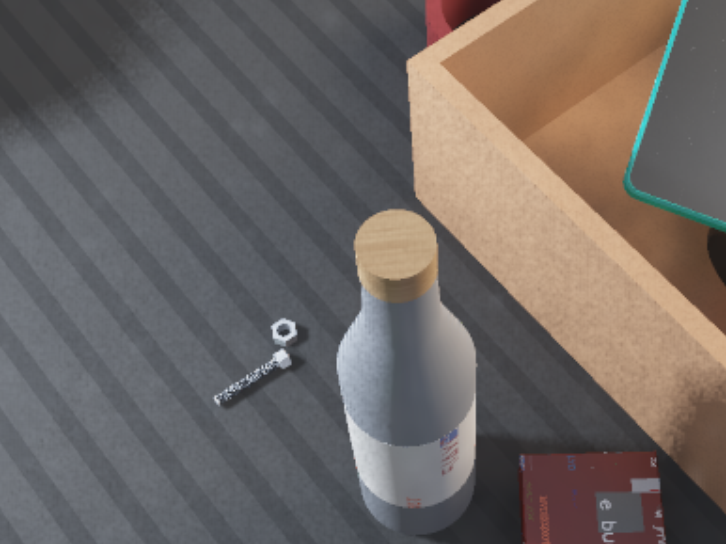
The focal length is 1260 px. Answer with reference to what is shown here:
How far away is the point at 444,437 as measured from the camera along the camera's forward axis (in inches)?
21.45

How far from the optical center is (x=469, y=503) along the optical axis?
64.7cm

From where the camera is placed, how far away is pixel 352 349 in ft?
1.701

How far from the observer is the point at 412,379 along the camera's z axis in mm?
507

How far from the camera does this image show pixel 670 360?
0.587m

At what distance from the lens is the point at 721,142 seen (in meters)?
0.646

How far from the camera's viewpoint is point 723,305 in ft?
2.276
